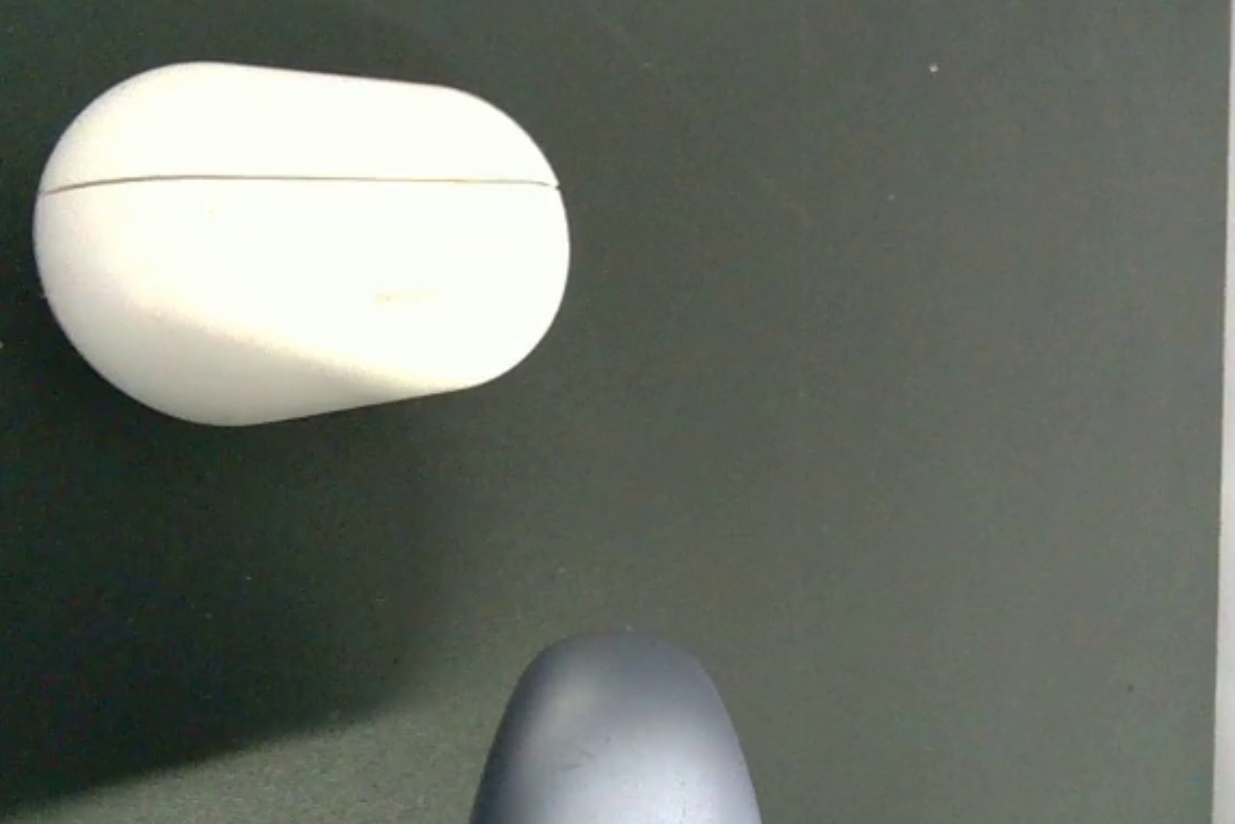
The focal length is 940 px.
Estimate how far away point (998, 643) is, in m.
0.303
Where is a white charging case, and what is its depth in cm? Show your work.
Position in the image: (301, 243)
Opposite edges: (33, 244), (567, 244)
Size in pixels = 567 − 33 = 534 px
True size ≈ 6.5 cm
Depth = focal length × true size ÷ size in pixels = 940 × 6.5 ÷ 534 = 11.4 cm
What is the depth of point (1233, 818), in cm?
57.6
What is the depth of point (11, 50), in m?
0.101
